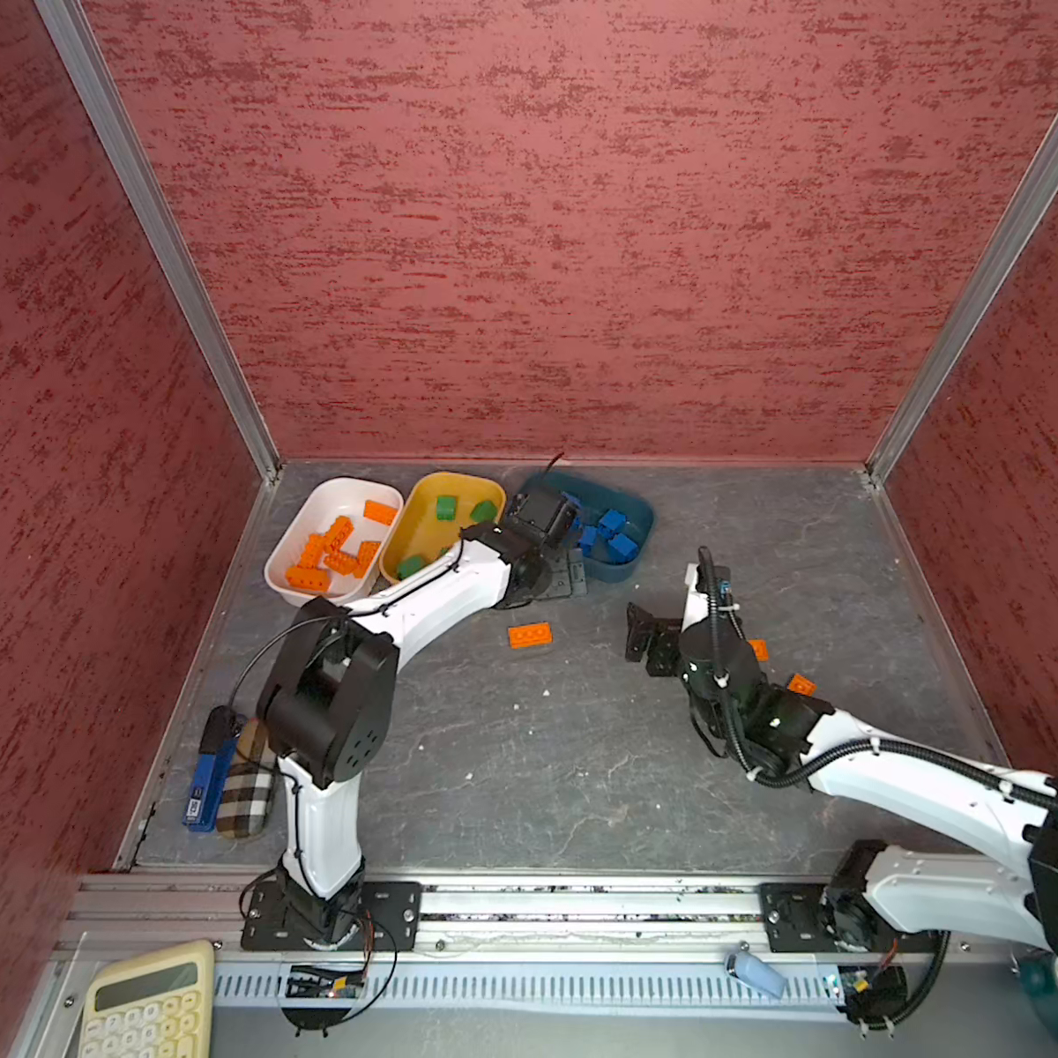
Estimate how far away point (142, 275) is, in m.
0.897
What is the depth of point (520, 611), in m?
1.034
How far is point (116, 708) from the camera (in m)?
0.843
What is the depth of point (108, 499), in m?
0.822
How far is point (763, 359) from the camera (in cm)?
108.1
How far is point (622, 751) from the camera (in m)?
0.889
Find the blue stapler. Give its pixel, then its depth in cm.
(210, 775), 82.7 cm
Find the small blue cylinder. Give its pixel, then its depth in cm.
(744, 964), 69.4 cm
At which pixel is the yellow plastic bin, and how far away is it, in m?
(432, 510), 1.162 m
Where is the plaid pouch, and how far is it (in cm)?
(247, 804), 80.3 cm
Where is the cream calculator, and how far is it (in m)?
(155, 1002), 0.690 m
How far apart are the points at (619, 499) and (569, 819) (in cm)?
51.3
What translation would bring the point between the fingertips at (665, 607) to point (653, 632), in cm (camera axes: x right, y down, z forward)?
-3.0, 1.9, -8.7
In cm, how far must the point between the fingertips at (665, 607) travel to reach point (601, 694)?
19.2
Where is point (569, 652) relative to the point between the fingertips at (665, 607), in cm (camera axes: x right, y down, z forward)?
-12.1, 9.0, 15.0
